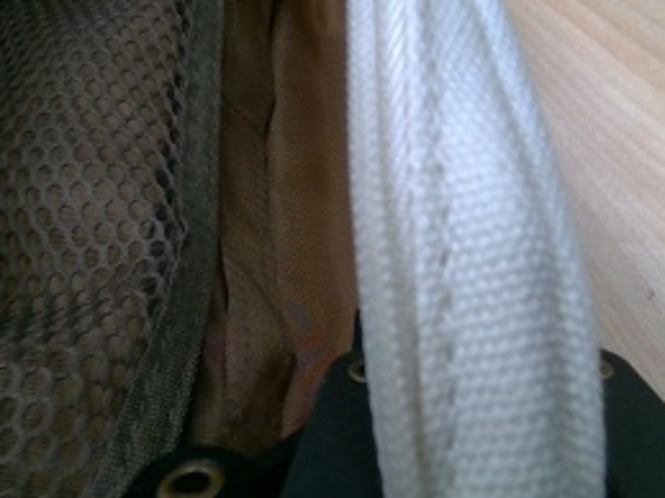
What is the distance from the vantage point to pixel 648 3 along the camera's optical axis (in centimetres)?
19.4

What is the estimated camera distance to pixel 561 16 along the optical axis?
0.202 metres

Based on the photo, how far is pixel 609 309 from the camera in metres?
0.156

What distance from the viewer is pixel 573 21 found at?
0.200 metres

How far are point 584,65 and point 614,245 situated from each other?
2.81 inches

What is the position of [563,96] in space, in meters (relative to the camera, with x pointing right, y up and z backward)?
(0.082, 0.054, -0.188)

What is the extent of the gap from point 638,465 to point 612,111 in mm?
159

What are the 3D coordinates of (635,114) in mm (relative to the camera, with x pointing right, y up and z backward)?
(103, 46, -178)

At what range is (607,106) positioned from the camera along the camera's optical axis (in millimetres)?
182

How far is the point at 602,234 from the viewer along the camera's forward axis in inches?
6.50

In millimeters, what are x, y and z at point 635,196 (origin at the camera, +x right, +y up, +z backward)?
(96, 17, -167)

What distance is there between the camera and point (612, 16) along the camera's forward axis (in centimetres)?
19.6

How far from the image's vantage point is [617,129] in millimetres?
177

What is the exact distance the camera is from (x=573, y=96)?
187 mm
